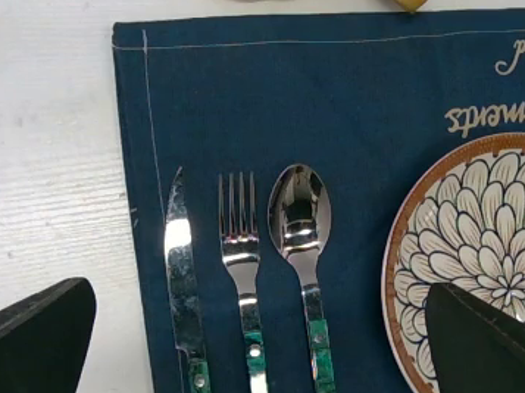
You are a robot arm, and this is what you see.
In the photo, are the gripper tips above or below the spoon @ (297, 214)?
The gripper tips appear below the spoon @ (297, 214) in the photo.
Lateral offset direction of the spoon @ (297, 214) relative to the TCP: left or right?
Right, that's it.
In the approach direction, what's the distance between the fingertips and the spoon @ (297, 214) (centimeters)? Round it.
The spoon @ (297, 214) is 15 centimeters ahead.
